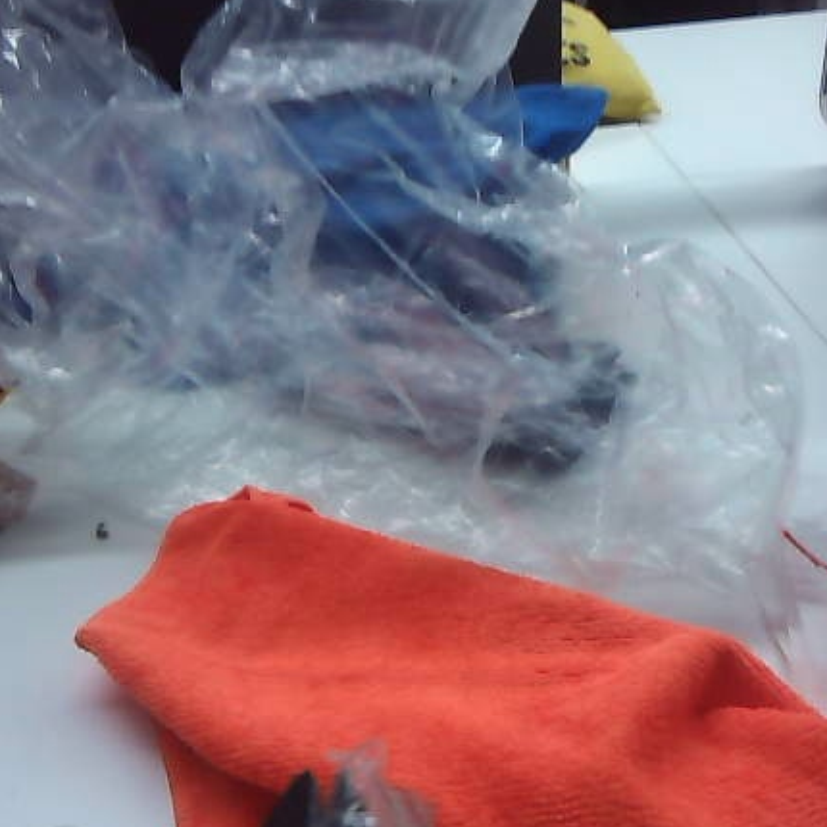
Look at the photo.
Sideways move to line up with the orange cloth seen at (551,729), please. I need it in centimeters. Answer: 4.5 cm right
So how far away from us is the orange cloth seen at (551,729) in this picture (centimeters)? Answer: 23.2 cm
